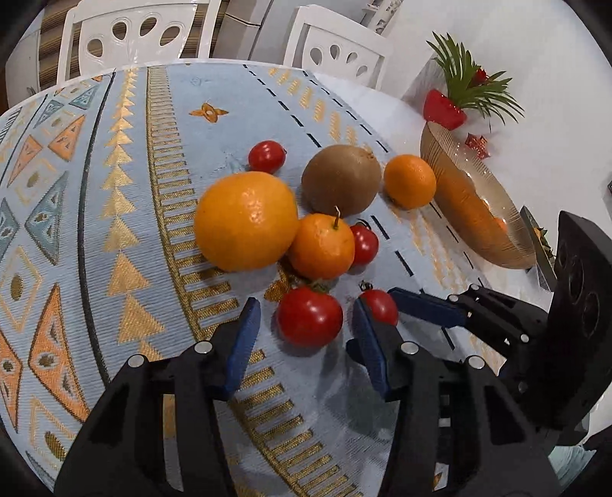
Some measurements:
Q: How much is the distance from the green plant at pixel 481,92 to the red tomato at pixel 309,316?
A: Around 0.801m.
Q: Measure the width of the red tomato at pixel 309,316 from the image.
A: Roughly 0.033m.
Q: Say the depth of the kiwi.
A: I'd estimate 0.150m.
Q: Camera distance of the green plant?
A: Depth: 0.448m.
